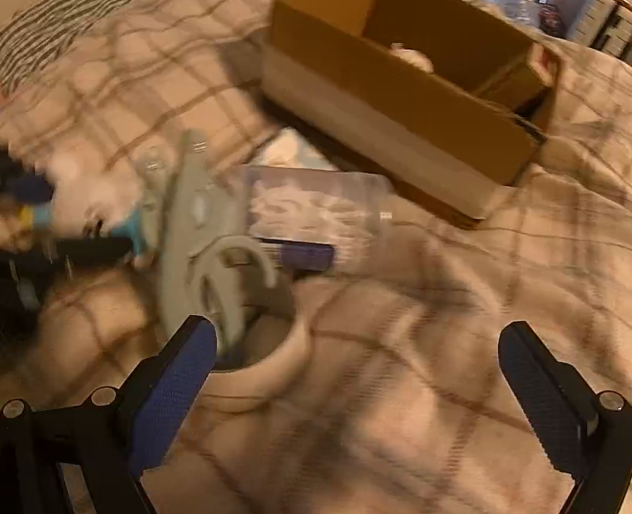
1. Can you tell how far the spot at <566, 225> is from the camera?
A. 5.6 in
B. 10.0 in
B
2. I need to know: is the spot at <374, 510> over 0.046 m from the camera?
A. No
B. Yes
B
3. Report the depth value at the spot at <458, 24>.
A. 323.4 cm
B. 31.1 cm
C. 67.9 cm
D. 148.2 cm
B
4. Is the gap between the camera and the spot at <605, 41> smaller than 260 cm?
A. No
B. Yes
B
